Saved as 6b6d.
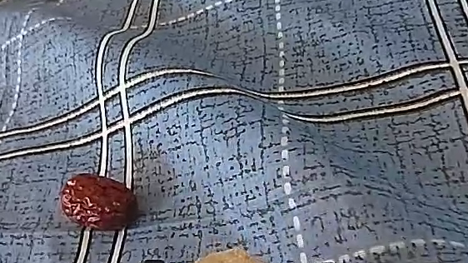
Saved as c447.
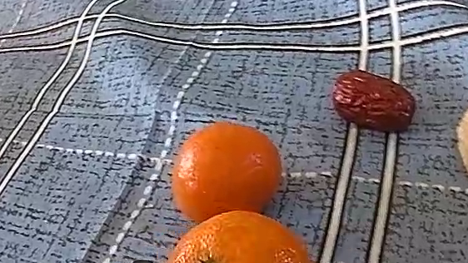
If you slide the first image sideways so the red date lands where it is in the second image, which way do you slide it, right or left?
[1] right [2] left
1
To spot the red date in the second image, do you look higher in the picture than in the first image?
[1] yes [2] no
1
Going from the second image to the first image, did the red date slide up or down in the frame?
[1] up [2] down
2
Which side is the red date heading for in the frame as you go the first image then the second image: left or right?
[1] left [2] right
2
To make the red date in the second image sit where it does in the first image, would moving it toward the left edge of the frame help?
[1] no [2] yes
2
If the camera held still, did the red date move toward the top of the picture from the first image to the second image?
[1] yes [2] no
1
